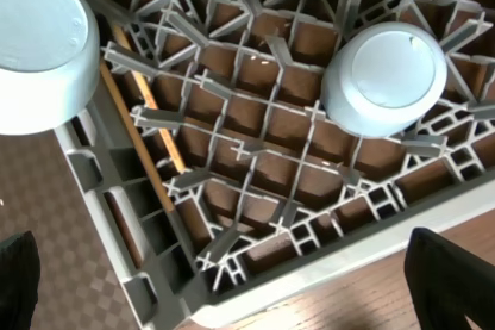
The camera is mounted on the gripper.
the white bowl located at 2,53 approach depth from the jaw tips: 147 millimetres
vertical fingertip jog to the white bowl located at 2,53 in wrist frame: Up by 14 millimetres
the small white cup located at 383,85 in-plane end effector correction: Right by 87 millimetres, then up by 1 millimetre
the small white cup located at 383,85 depth value: 213 millimetres
lateral correction for the white bowl located at 2,53: Left by 130 millimetres
